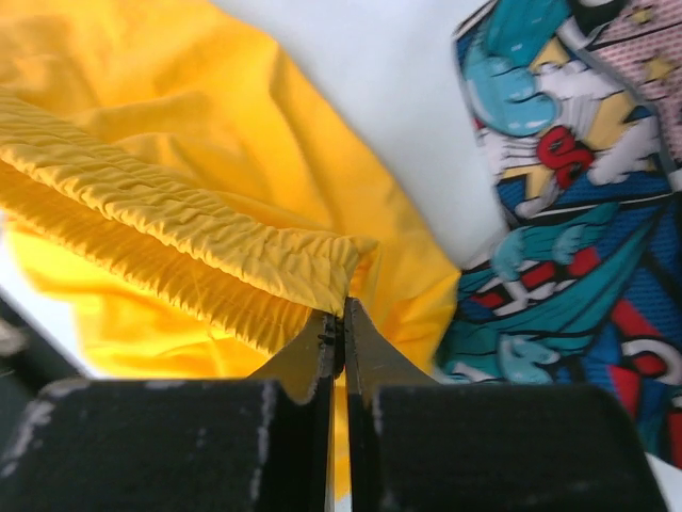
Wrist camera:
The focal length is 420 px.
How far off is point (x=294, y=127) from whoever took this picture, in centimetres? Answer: 27.2 cm.
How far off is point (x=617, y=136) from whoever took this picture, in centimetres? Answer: 23.7 cm.
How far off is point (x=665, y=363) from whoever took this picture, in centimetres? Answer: 18.9 cm.
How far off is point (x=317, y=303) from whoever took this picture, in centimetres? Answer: 13.0 cm.
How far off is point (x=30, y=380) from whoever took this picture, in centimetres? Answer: 31.5 cm.
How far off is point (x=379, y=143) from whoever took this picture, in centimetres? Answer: 27.5 cm.
